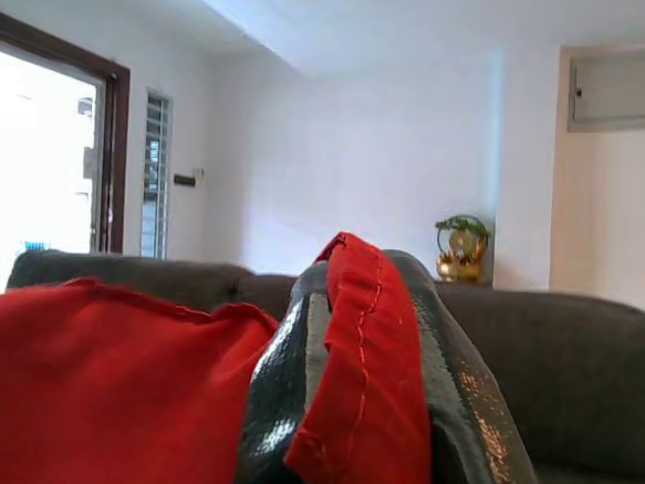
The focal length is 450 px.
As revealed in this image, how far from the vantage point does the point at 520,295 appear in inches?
26.75

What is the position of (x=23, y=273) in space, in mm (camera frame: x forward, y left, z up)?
(933, 630, -65)

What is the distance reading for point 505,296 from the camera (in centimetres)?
68.2

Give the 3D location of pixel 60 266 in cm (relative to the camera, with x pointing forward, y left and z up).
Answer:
(91.7, 54.3, -5.0)

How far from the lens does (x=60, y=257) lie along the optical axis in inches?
36.60

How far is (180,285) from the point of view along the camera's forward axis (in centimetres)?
86.9

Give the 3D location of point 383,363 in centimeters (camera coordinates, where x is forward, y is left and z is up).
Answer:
(5.9, -0.8, -1.6)

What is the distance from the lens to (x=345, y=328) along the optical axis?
61mm

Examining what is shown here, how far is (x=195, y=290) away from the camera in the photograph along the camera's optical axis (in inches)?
33.94

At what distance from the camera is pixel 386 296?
2.69 inches

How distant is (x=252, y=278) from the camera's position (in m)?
0.859

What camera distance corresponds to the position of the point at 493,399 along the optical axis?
60mm
